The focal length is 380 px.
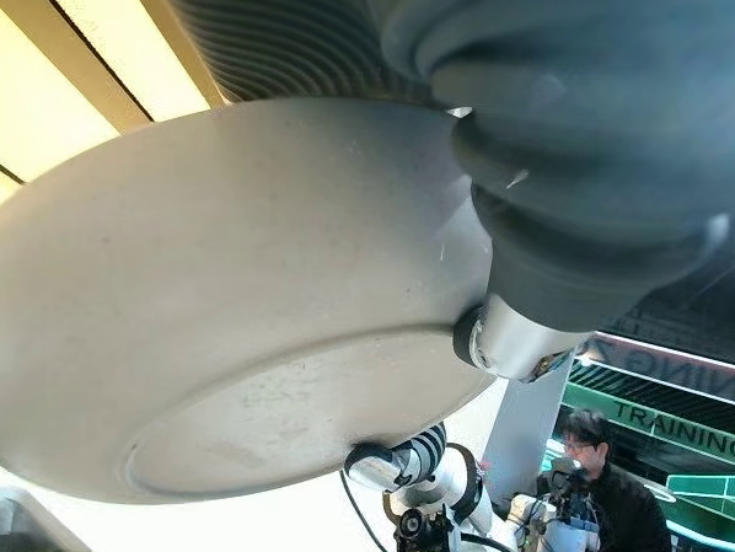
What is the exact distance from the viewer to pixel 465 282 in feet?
0.37

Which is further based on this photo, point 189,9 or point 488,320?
point 488,320

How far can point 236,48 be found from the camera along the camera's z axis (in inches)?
2.95

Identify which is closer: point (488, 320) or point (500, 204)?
point (500, 204)

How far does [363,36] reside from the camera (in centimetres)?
7.2

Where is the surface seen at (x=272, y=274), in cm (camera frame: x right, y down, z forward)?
(-2.2, 0.0, 8.8)

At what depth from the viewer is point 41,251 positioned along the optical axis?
81mm

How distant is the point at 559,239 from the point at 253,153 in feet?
0.21

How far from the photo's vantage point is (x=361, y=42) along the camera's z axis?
0.240ft

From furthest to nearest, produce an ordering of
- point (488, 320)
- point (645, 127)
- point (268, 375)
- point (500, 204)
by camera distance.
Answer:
point (268, 375)
point (488, 320)
point (500, 204)
point (645, 127)

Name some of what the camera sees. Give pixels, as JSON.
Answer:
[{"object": "person", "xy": [594, 492]}]

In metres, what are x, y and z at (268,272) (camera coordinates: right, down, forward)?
(-0.023, -0.001, 0.089)

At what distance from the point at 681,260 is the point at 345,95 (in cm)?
7.1

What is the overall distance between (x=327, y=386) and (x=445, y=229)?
0.323 ft

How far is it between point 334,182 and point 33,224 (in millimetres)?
62

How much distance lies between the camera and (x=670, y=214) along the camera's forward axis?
59 millimetres

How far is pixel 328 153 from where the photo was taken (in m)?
0.09

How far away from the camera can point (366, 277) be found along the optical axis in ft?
0.32
